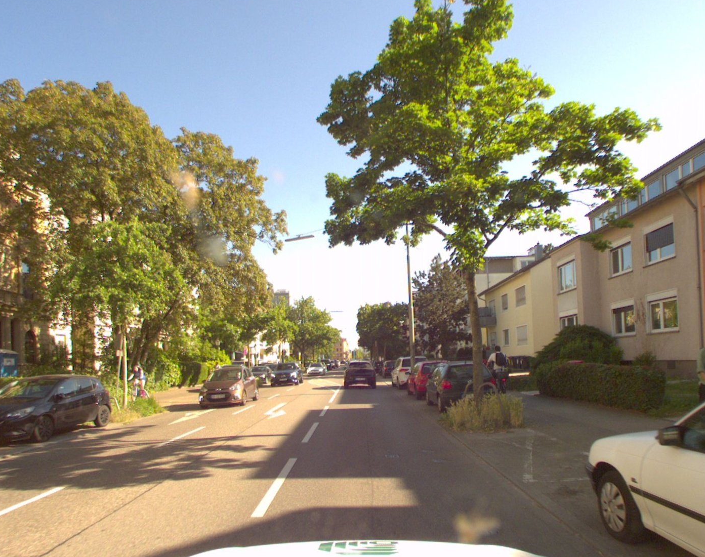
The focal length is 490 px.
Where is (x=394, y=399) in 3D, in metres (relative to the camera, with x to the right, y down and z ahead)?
(1.65, 4.75, 19.03)

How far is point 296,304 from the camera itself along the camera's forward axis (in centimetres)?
7842

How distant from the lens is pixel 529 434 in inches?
357

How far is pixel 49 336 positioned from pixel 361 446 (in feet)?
97.3

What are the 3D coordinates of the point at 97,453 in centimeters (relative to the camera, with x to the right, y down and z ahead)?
(-479, 324, 883)

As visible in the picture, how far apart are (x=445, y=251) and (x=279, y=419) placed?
6.27 metres

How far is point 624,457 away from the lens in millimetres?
3670

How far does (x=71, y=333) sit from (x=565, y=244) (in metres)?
32.4

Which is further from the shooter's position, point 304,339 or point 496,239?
point 304,339

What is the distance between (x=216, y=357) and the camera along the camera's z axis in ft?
143

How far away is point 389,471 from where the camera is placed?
645 cm

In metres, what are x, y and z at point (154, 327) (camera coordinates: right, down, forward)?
(-10.24, 2.57, 25.24)

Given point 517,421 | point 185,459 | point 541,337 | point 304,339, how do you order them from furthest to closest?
point 304,339 > point 541,337 > point 517,421 > point 185,459

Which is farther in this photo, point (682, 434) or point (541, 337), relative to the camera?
point (541, 337)

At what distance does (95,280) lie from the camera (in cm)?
1547

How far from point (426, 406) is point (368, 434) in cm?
575

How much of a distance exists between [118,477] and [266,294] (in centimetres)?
2290

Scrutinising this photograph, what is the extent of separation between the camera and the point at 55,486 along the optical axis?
20.5 ft

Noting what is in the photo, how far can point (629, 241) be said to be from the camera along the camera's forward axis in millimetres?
24740

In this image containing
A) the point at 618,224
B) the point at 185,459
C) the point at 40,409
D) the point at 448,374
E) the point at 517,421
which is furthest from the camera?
the point at 448,374

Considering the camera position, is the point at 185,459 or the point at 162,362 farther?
the point at 162,362

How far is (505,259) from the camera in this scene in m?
57.5

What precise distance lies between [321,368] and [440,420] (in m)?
42.1
